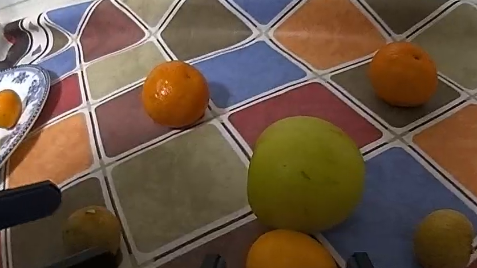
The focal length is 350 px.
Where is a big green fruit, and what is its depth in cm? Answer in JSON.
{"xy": [307, 169], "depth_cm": 12.8}
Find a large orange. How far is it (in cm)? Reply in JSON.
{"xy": [402, 72], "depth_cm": 19.4}
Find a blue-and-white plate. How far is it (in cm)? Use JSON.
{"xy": [28, 79], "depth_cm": 26.5}
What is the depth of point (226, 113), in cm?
21.8
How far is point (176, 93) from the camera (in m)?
0.190
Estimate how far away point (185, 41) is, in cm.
28.8
